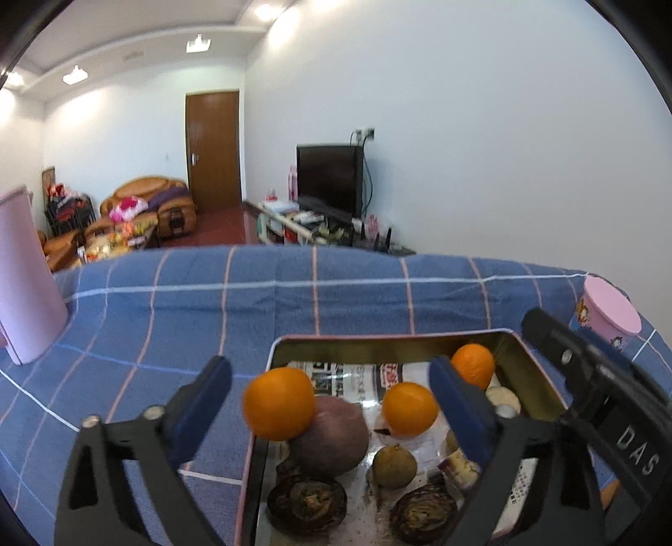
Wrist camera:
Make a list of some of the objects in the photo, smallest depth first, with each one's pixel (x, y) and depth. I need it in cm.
- orange fruit: [279, 404]; 10.5 cm
- small brown round fruit: [394, 467]; 11.7 cm
- orange fruit: [409, 408]; 14.6 cm
- orange fruit: [474, 363]; 15.8 cm
- metal tray: [374, 358]; 19.6 cm
- black television: [329, 176]; 157.2 cm
- tv stand: [273, 227]; 212.0 cm
- brown leather sofa: [177, 216]; 261.3 cm
- brown wooden door: [212, 137]; 324.6 cm

